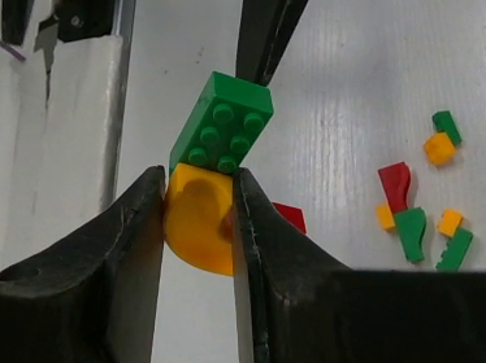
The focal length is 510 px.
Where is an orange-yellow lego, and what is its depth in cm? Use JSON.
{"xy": [203, 226], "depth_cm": 13.5}
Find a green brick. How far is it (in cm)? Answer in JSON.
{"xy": [222, 121], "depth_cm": 12.3}
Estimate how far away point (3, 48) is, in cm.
62.5
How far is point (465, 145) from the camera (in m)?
0.342
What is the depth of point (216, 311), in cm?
39.4
